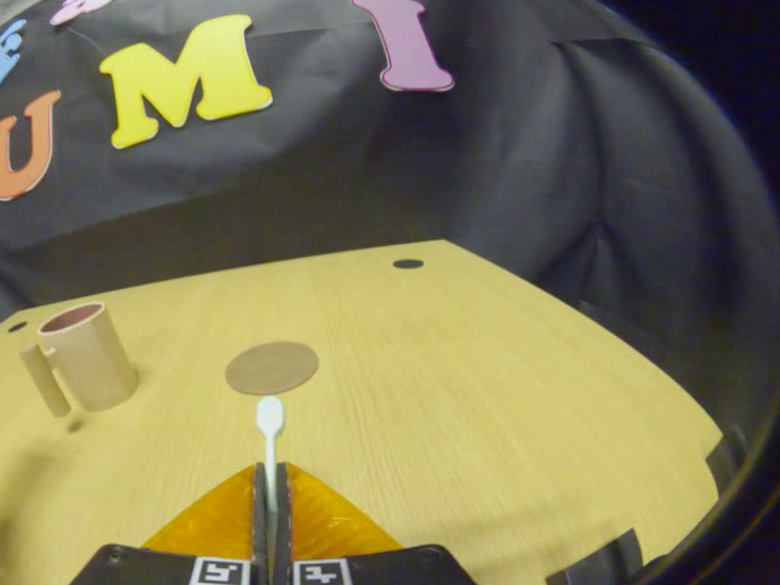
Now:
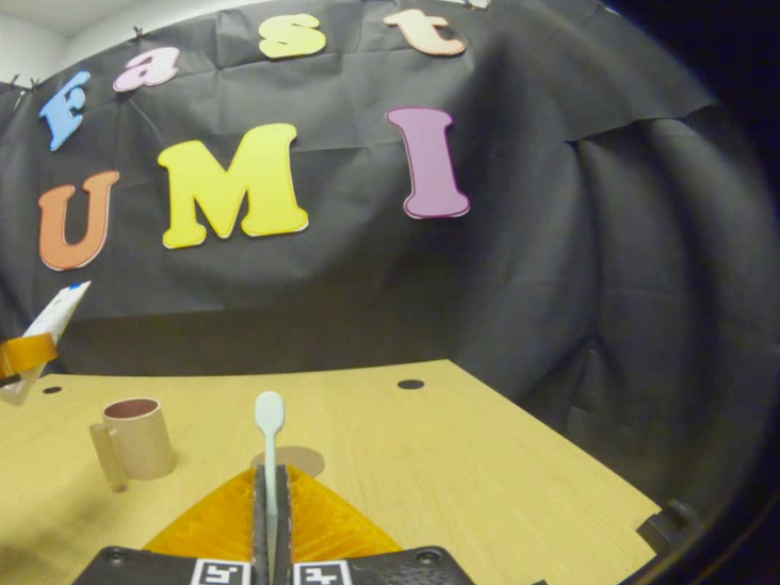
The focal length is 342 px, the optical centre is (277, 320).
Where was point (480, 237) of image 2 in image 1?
[467, 114]
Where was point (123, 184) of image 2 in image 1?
[65, 101]
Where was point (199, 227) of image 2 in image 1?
[150, 120]
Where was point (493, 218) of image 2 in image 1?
[481, 98]
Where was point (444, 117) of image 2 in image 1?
[416, 5]
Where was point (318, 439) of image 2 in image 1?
[307, 331]
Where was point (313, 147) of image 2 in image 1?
[272, 31]
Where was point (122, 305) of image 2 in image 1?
[75, 218]
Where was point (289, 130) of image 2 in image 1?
[243, 19]
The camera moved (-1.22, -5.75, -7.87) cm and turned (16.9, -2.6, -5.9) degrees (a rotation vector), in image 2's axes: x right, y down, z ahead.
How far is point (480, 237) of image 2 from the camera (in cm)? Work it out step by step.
Same point in image 1: (467, 114)
Lens distortion: too large to triangulate
Estimated depth ≈ 65.4 cm
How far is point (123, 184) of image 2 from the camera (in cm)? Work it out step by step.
Same point in image 1: (65, 101)
Lens distortion: too large to triangulate
Estimated depth ≈ 79.3 cm
